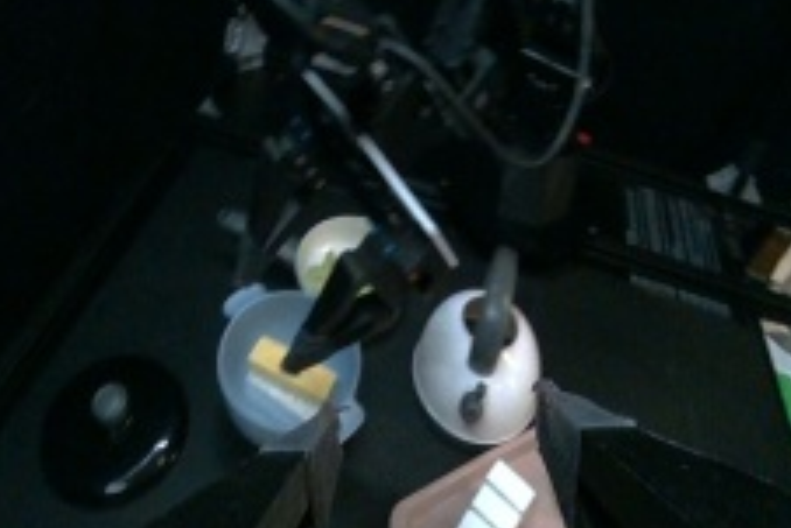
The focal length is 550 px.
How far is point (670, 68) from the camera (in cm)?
72.2
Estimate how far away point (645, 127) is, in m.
0.77
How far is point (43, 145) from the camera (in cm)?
48.8
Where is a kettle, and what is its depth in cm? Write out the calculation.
Position in the image: (477, 358)
Edge pixels: (418, 344), (537, 344)
Size in pixels = 537 − 418 = 119 px
Physical size ≈ 11.0 cm
Depth = focal length × physical size ÷ size in pixels = 550 × 11.0 ÷ 119 = 50.8 cm
